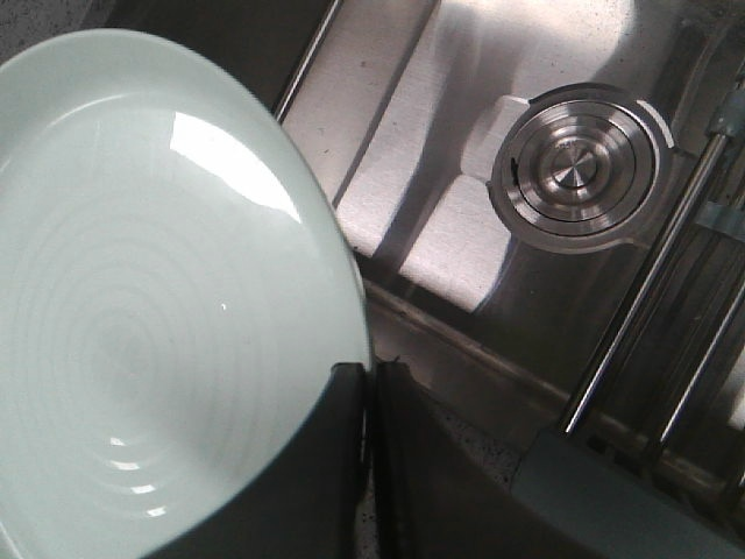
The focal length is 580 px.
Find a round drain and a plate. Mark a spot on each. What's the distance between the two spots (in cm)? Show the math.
Round drain: pixel (577, 163), depth ~ 44.1 cm
Plate: pixel (182, 311), depth ~ 15.5 cm
Difference across the image ~ 22.7 cm
Depth difference = 44.1 - 15.5 = 28.6 cm
Total distance = sqrt(difference across the image**2 + depth difference**2) = sqrt(22.7**2 + 28.6**2) = 36.5 cm
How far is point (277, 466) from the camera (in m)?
0.078
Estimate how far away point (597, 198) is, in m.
0.437
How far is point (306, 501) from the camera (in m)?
0.069
